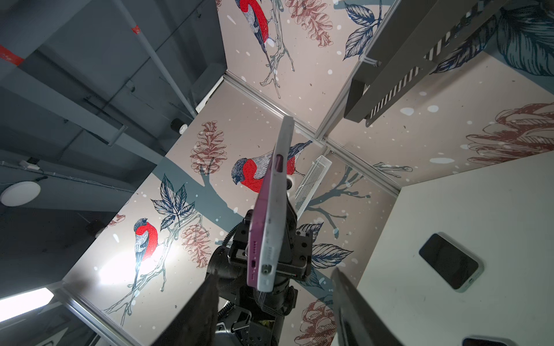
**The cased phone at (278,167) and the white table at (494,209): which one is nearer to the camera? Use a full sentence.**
Comparing how far the cased phone at (278,167) and the white table at (494,209) are from the camera, the nearer is the cased phone.

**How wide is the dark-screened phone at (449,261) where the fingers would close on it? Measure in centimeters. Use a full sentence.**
To grasp the dark-screened phone at (449,261), the gripper must open about 7.1 cm.

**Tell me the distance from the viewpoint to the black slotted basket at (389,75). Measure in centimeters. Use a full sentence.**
The black slotted basket at (389,75) appears at a camera distance of 31.6 cm.

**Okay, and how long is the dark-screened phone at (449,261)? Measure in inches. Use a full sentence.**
Judging from the image, the dark-screened phone at (449,261) is about 5.4 in long.

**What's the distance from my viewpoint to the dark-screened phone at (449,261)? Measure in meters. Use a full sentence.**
The dark-screened phone at (449,261) appears at a camera distance of 0.451 m.

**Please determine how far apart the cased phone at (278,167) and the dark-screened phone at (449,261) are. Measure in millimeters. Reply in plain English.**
Straight-line distance, the cased phone at (278,167) to the dark-screened phone at (449,261): 549 mm.

